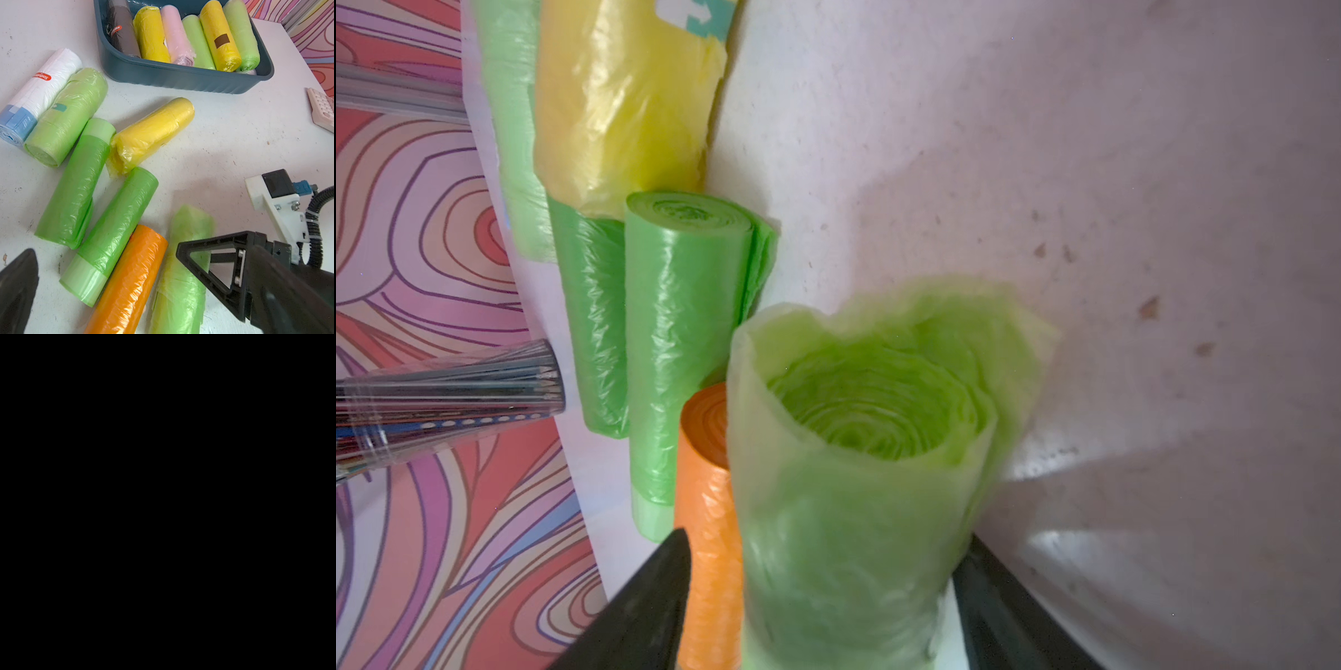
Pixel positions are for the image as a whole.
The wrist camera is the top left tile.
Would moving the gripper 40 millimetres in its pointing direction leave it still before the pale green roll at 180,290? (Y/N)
Y.
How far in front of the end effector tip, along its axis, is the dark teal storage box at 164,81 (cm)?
30.4 centimetres.
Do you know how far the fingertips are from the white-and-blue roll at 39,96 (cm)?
About 24.0 centimetres.
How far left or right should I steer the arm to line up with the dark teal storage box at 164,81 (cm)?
Roughly 4.1 centimetres right for the dark teal storage box at 164,81.
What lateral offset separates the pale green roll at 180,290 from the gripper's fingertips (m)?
Roughly 0.043 metres right.
